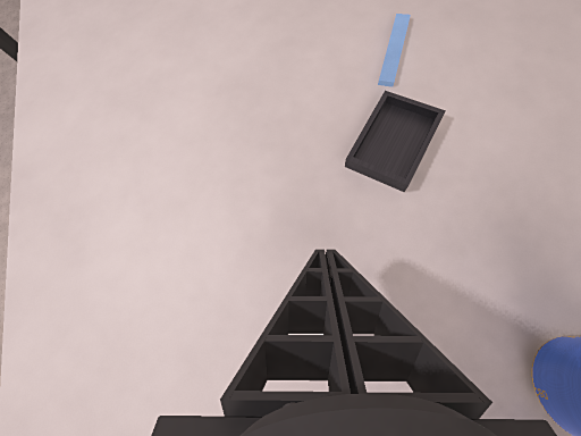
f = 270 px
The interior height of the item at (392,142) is 0.3 in.
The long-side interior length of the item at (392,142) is 2.5 in.
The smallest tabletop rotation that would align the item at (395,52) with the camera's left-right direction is 73 degrees.
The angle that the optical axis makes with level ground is 70 degrees.
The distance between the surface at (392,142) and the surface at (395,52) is 3.7 in.
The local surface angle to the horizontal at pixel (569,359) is 90 degrees.
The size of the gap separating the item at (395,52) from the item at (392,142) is 0.6 in.
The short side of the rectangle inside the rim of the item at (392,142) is 1.6 in.
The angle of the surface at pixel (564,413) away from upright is 0 degrees.
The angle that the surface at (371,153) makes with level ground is 0 degrees.
